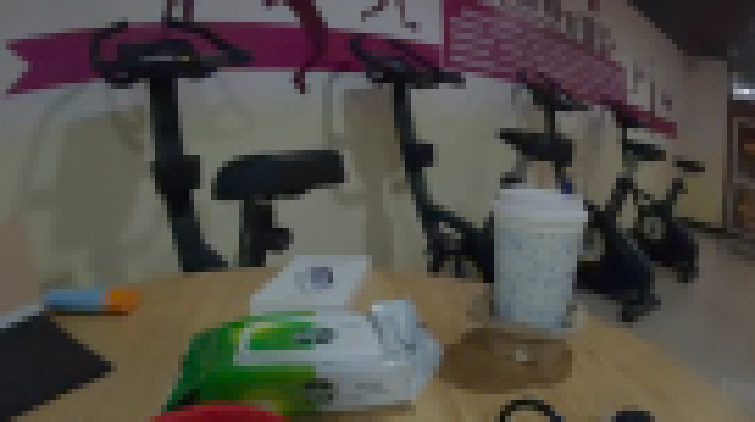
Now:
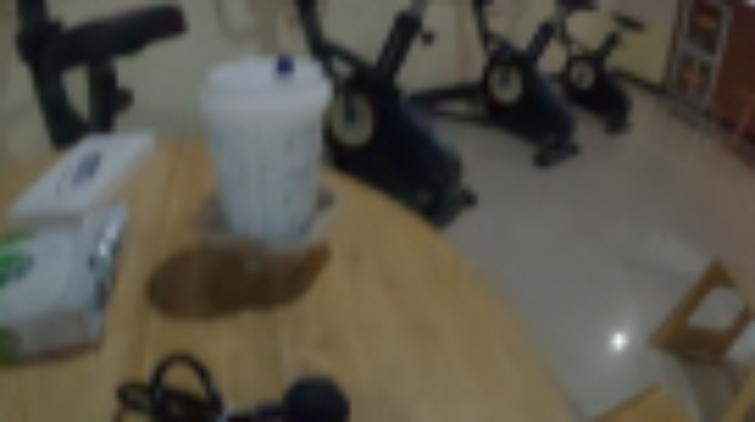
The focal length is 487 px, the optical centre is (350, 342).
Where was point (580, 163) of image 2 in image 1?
[660, 315]
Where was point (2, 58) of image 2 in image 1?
[129, 186]
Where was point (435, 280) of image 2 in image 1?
[651, 367]
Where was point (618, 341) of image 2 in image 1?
out of view
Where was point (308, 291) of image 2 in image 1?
[569, 374]
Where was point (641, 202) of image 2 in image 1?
[718, 343]
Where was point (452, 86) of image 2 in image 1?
hidden
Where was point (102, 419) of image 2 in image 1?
out of view
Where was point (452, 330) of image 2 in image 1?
[678, 395]
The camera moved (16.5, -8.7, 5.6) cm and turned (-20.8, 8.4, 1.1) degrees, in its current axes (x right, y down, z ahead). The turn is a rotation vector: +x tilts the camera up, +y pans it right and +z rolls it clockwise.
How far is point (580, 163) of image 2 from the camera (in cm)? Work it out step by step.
Same point in image 1: (660, 315)
Lens distortion: too large to triangulate
Depth: about 262.1 cm
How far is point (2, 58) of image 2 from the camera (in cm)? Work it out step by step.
Same point in image 1: (129, 186)
Lens distortion: too large to triangulate
Depth: about 117.1 cm
